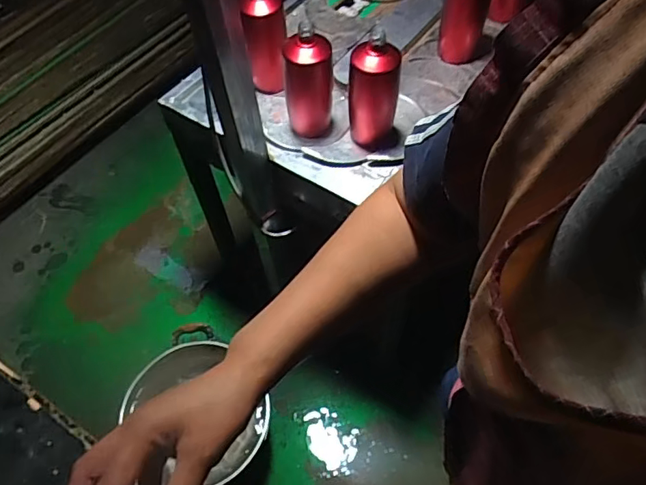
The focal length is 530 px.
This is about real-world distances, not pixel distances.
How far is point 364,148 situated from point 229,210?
784 millimetres

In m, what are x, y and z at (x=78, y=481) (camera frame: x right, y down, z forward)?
(-0.161, 0.158, 0.347)

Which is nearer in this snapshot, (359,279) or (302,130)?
(359,279)

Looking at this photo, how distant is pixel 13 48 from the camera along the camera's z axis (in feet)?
4.94

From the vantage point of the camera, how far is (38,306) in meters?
1.56

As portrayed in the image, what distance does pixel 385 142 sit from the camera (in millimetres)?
919

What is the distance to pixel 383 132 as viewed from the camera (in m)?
0.92

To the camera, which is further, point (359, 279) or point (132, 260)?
point (132, 260)

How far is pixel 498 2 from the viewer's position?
1022 mm

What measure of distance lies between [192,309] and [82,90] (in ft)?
2.72

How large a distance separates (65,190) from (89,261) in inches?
11.24

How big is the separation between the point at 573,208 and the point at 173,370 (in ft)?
3.82

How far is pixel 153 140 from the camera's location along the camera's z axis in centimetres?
198.1

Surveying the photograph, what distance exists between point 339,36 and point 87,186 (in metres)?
1.14

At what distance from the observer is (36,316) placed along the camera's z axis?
60.48 inches

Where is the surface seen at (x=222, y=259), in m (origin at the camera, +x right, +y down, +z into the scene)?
(-0.308, 0.051, 1.608)

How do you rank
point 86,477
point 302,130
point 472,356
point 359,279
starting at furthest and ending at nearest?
1. point 302,130
2. point 359,279
3. point 86,477
4. point 472,356

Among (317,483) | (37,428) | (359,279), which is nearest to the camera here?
(359,279)

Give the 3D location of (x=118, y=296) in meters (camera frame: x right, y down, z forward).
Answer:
(-0.600, 0.157, 1.542)

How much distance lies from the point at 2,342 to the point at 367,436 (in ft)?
3.41

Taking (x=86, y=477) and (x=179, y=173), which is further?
(x=179, y=173)

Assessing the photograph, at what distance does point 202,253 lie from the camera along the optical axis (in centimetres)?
161.6

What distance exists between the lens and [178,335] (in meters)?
1.25
